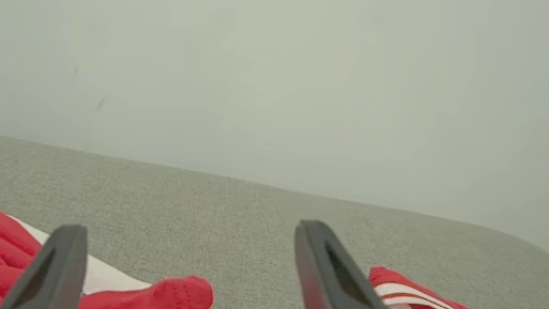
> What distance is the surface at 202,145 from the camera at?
about 639 mm
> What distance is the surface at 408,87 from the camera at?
about 635 mm
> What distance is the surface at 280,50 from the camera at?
about 612 mm
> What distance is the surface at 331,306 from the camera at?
about 87 mm
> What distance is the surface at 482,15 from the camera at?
about 616 mm
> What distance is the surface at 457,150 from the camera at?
about 663 mm
